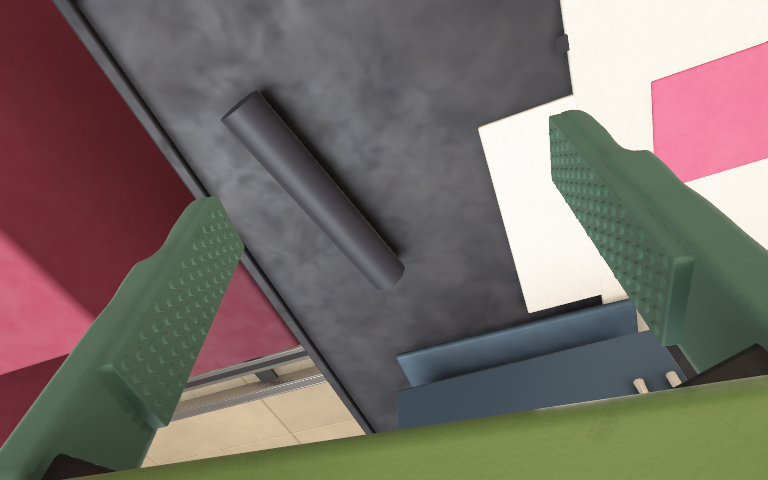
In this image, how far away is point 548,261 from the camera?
1.440 ft

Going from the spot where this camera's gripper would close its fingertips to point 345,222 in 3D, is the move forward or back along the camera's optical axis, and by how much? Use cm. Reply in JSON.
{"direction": "forward", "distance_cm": 23.3}

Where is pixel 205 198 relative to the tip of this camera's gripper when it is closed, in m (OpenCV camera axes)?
(-0.057, 0.003, 0.000)

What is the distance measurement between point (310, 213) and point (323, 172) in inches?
1.41

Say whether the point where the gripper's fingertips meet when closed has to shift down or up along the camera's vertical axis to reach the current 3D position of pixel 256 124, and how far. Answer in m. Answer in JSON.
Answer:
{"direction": "up", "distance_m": 0.067}

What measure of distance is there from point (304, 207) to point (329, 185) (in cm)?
2.8

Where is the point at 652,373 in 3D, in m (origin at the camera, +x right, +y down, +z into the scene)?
(0.233, 0.116, 0.392)

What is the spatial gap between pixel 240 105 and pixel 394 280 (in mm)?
197

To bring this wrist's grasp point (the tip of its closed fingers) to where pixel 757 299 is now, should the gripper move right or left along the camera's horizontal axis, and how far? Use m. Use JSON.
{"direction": "right", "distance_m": 0.053}

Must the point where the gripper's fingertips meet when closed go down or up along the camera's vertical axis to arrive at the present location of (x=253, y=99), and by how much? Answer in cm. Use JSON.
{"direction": "up", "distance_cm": 8.4}

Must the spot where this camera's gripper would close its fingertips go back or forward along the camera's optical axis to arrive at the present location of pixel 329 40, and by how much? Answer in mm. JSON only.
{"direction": "forward", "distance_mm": 182}

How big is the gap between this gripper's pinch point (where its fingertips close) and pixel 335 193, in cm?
23.1

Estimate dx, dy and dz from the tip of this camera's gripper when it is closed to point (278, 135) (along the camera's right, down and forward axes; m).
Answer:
(-0.078, -0.061, 0.192)

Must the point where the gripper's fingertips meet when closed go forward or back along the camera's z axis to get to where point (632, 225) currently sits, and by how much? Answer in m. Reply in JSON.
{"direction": "back", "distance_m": 0.057}

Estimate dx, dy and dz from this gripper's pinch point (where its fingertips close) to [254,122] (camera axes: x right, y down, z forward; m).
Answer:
(-0.093, -0.068, 0.182)

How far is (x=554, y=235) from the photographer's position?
421mm

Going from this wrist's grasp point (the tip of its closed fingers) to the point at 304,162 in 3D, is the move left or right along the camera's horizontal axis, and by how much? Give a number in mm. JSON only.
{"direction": "left", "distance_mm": 61}

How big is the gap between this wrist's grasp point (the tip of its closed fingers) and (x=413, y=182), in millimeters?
252

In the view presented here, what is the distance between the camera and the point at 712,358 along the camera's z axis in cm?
7.6

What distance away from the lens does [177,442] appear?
1.700 metres
